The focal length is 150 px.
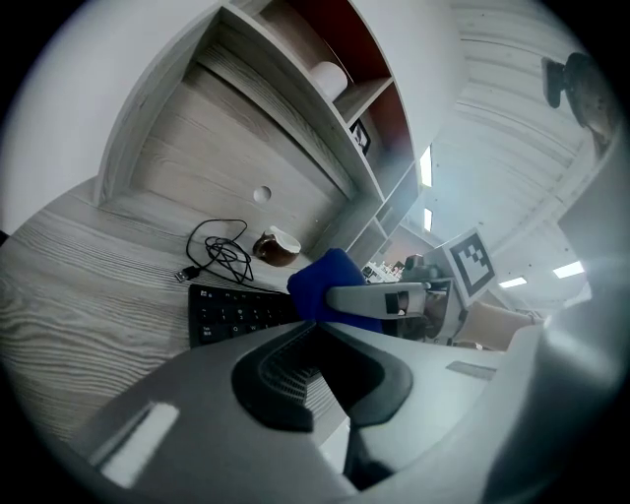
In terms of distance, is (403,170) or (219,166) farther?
(403,170)

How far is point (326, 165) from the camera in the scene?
411 millimetres

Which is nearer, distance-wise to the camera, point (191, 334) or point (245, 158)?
point (191, 334)

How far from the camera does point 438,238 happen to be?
4184 millimetres

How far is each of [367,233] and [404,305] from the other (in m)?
0.682

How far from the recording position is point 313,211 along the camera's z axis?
1.701ft

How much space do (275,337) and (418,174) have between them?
28.99 inches

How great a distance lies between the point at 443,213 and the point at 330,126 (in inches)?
168.12

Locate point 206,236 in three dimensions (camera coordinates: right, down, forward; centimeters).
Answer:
(-21.0, -2.7, 25.0)

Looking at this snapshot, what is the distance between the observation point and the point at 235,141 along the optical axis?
0.266 m

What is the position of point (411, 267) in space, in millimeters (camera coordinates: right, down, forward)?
(124, 21, 170)

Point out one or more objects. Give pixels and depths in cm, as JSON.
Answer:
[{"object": "keyboard", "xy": [231, 315], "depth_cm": 13.5}, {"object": "blue cloth", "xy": [321, 282], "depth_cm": 16.7}]

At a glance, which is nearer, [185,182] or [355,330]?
[355,330]

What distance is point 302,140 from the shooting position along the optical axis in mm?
328

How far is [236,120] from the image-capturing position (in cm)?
23.8

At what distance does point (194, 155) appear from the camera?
0.233 metres

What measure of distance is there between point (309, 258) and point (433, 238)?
5.560 metres

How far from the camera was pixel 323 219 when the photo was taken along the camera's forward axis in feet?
1.853
